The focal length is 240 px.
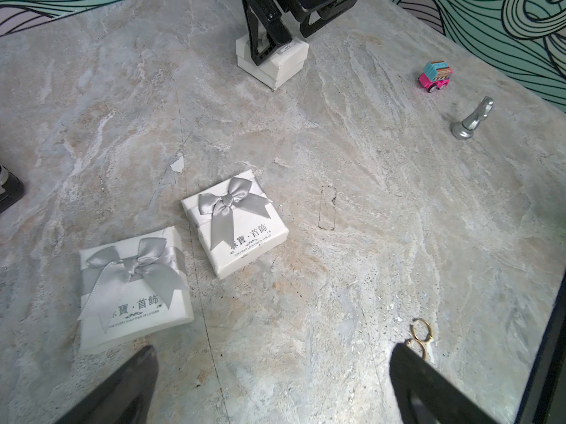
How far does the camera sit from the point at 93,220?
232mm

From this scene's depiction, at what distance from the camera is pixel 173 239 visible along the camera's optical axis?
20.2cm

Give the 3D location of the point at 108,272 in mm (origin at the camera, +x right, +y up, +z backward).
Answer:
(-133, -43, -176)

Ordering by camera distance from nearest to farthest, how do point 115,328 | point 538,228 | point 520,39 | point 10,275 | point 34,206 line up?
1. point 115,328
2. point 10,275
3. point 34,206
4. point 538,228
5. point 520,39

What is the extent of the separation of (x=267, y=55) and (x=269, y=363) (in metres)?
0.33

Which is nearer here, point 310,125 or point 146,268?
point 146,268

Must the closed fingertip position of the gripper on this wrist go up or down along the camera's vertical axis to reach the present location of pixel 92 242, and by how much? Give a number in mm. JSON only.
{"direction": "up", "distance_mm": 24}

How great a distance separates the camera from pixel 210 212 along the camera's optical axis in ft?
0.70

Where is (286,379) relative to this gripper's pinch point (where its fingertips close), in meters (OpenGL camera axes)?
(0.006, -0.083, -0.108)

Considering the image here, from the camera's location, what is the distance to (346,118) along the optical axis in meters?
0.35

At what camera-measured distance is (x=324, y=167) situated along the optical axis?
30.6cm

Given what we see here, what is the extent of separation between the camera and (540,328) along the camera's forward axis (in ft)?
0.85

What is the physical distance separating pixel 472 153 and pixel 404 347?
37.4 cm

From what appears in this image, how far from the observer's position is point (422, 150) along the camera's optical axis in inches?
13.61

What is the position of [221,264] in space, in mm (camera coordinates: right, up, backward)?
(-52, -42, -197)

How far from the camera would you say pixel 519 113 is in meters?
0.42

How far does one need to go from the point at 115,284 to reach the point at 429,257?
0.31m

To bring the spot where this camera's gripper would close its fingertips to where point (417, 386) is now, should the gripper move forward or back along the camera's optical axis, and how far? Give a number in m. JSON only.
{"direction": "back", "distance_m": 0.017}

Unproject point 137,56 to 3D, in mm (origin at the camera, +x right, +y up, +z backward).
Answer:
(-212, 211, -340)

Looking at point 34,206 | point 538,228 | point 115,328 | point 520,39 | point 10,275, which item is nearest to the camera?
point 115,328

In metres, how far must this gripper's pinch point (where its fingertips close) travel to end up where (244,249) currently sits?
0.12

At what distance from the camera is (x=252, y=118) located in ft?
1.06

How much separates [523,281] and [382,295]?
175 mm

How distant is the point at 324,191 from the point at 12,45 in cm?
46.1

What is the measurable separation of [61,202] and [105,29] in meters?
0.28

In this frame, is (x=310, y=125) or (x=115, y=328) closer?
(x=115, y=328)

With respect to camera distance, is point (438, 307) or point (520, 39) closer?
point (438, 307)
